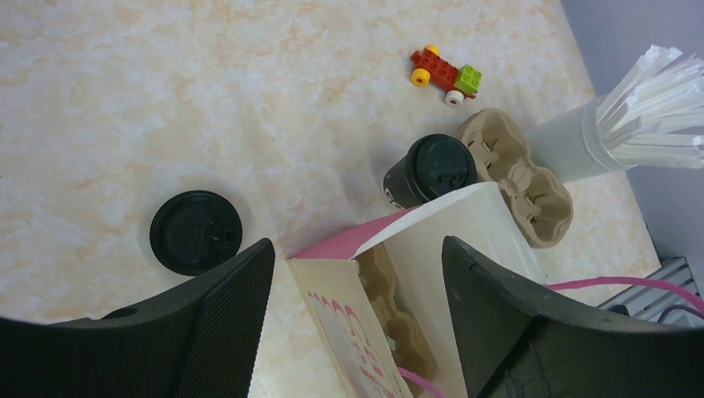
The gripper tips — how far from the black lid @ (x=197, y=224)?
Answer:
30.5 cm
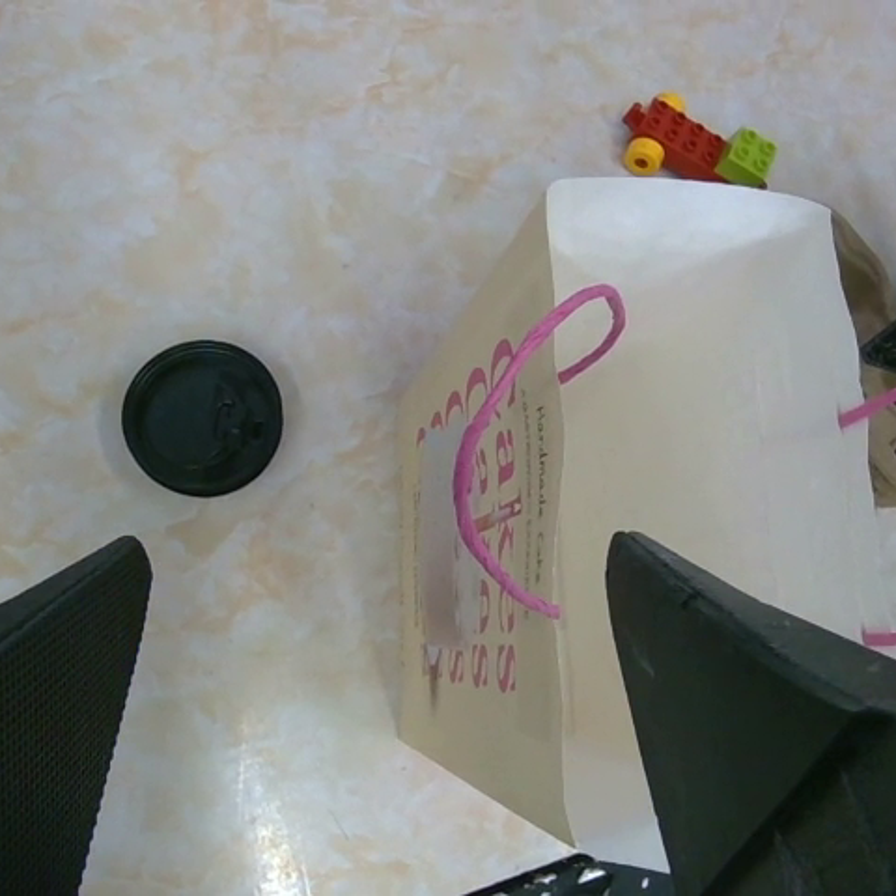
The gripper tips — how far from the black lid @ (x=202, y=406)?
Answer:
35.3 cm
